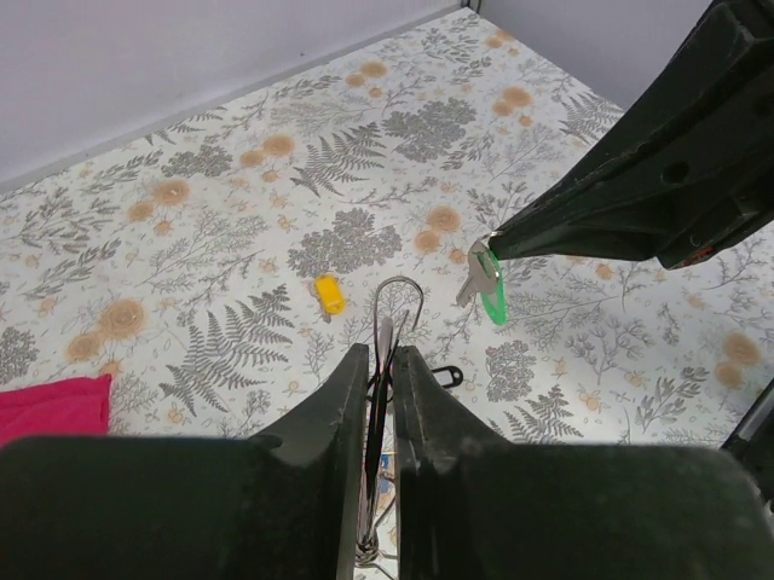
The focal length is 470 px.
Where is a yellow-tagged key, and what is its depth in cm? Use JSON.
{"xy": [331, 299], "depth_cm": 49.2}
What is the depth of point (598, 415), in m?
0.456
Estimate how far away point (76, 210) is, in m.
0.532
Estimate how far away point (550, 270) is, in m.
0.542
